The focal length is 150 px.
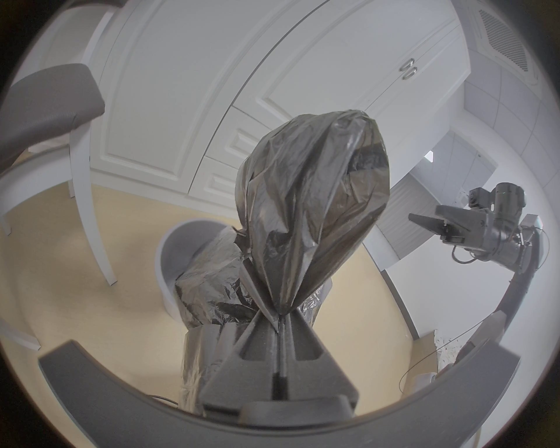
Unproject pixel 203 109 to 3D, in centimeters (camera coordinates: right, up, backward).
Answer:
(-21.5, 32.2, -33.4)

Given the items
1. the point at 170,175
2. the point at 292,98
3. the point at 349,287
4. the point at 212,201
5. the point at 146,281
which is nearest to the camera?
the point at 146,281

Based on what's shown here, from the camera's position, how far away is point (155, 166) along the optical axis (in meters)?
0.400

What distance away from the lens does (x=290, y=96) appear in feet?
1.233

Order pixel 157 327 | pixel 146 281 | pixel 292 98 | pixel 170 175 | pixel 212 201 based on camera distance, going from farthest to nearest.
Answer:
pixel 212 201 > pixel 170 175 > pixel 292 98 > pixel 146 281 > pixel 157 327

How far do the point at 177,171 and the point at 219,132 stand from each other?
0.203 m

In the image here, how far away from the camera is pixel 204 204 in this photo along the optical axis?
61.1cm

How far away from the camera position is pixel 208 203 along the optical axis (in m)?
0.614

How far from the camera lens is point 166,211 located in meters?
0.514

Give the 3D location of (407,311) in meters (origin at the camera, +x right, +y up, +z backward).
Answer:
(1.693, -1.163, -1.446)

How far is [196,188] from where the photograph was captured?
53.2 cm

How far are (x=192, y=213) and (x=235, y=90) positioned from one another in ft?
1.613

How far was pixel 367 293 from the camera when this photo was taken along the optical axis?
1196 millimetres

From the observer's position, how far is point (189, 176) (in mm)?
483

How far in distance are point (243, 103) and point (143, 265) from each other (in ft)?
1.849

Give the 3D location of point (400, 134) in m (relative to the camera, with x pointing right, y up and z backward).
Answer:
(0.639, 0.476, -0.586)

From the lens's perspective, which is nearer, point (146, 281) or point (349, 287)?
point (146, 281)

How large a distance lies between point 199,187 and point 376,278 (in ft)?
6.722

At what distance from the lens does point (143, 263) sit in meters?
0.353

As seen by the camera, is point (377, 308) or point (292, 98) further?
point (377, 308)

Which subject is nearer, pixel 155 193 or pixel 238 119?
pixel 238 119

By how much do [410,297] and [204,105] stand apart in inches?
103.32

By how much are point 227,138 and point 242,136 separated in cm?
4.9
